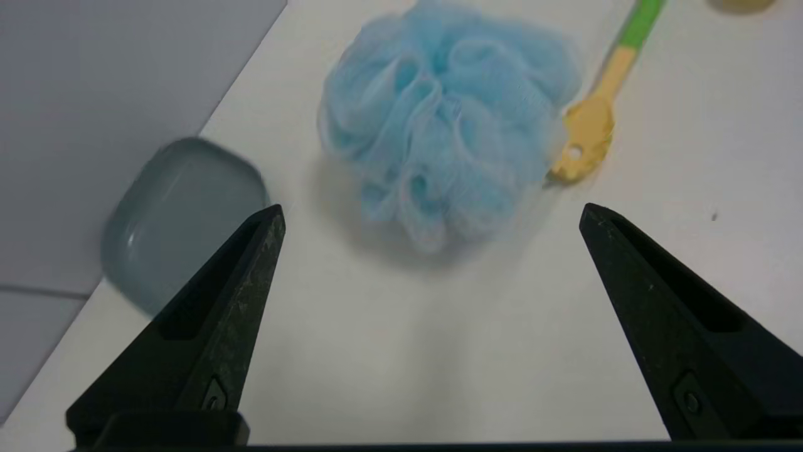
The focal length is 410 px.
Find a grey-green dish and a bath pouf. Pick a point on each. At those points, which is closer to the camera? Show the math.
Grey-green dish: at (179, 206), depth: about 34.4 cm
Bath pouf: at (443, 125), depth: about 19.5 cm
Comparison: 19.5 < 34.4
Closer to the camera: bath pouf
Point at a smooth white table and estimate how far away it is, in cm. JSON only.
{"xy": [401, 351], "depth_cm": 26.3}
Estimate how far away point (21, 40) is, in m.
0.241
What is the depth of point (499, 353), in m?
0.245
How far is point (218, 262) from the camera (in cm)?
9.3
